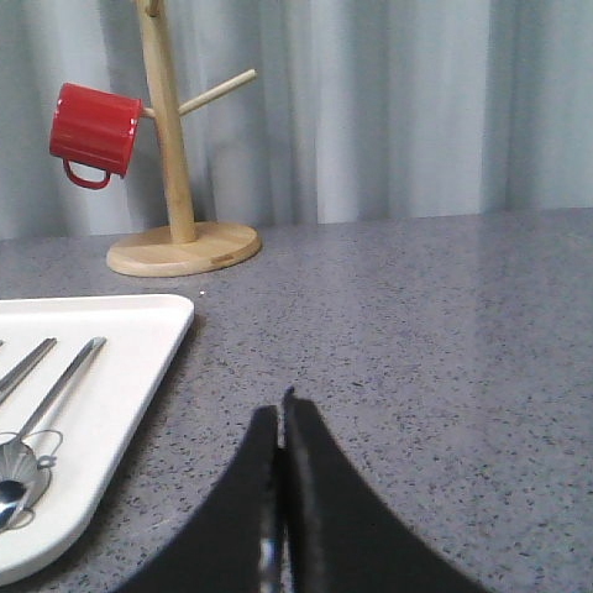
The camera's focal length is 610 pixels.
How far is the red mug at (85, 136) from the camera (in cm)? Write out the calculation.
Actual size ~ 6.5 cm
Endpoints: (52, 129), (131, 147)
Apparent size = sqrt((131 - 52)**2 + (147 - 129)**2) = 81 px
Distance = focal length * actual size / apparent size = 610 * 6.5 / 81 = 49.0 cm
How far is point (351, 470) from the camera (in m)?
0.088
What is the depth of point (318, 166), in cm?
65.8
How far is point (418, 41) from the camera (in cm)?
60.8
